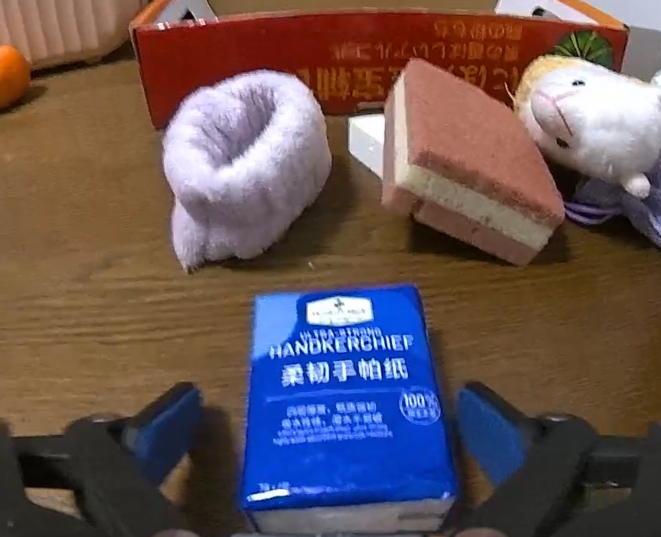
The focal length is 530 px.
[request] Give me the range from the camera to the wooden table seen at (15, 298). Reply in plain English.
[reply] About 8.1 in.
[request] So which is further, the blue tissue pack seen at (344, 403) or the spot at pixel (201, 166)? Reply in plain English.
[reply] It would be the spot at pixel (201, 166).
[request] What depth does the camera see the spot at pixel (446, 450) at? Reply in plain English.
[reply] Looks like 5.0 in.
